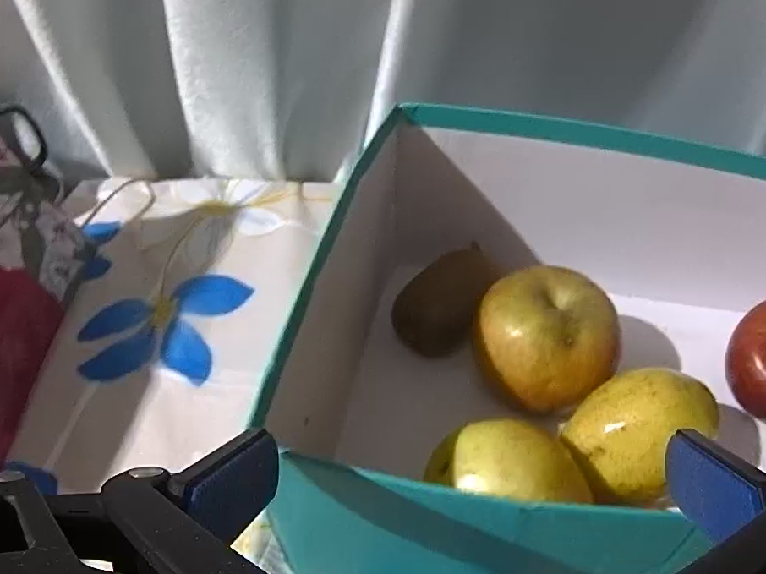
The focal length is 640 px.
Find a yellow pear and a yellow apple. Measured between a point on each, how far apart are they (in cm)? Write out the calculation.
Yellow pear: at (507, 457), depth ≈ 22.1 cm
Yellow apple: at (544, 331), depth ≈ 27.3 cm
Offset in the image plane ≈ 4.6 cm
Depth offset = 27.3 − 22.1 = 5.2 cm
Total distance = √(offset in the image plane² + depth offset²) = √(4.6² + 5.2²) = 6.9 cm
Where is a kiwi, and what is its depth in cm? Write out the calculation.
Pixel: (436, 305)
Edges: (404, 343), (489, 259)
Size in the image = √((489 − 404)² + (343 − 259)²) = 120 px
Real size ≈ 6.3 cm
Distance = focal length × real size ÷ size in the image = 640 × 6.3 ÷ 120 = 33.6 cm
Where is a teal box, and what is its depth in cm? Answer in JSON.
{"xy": [690, 232], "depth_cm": 33.5}
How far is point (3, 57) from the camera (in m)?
0.351
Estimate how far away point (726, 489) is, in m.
0.103
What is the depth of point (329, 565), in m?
0.207
